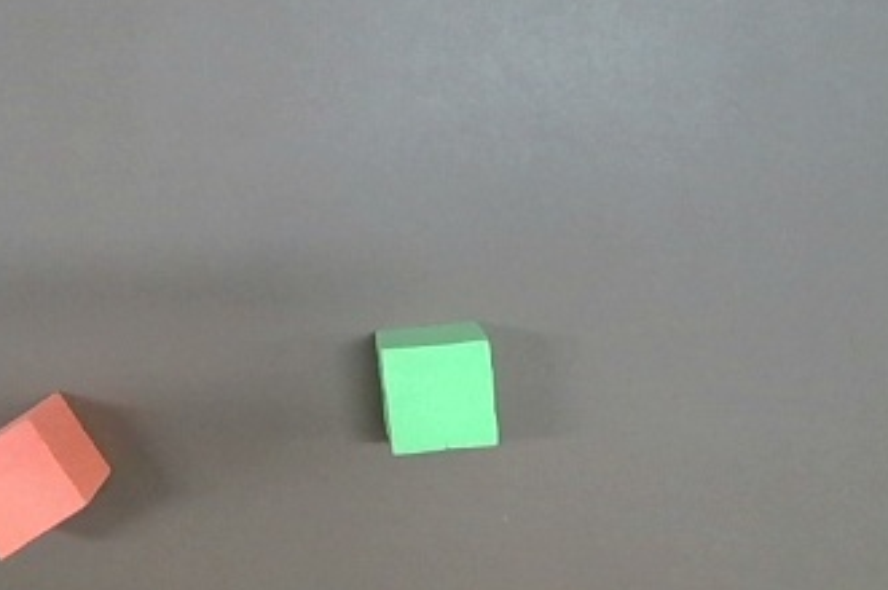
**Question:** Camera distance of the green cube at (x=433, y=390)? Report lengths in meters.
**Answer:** around 0.562 meters

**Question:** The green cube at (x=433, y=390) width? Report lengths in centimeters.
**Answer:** around 6.5 centimeters

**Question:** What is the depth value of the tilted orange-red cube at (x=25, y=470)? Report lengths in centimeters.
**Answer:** around 57.6 centimeters

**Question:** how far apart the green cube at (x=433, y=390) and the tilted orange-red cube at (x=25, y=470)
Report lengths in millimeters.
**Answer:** around 231 millimeters

